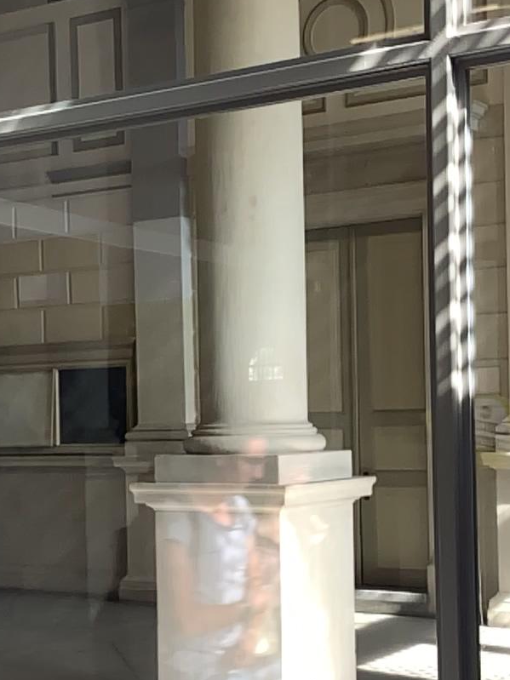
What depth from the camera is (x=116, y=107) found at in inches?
118

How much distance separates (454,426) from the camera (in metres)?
2.50

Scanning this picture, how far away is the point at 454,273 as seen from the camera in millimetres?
2500

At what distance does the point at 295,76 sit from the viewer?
2.77 m

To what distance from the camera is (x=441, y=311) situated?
2.49 metres

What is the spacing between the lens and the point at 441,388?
2.50 m

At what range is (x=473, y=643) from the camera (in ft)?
8.25

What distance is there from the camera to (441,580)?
8.15 ft
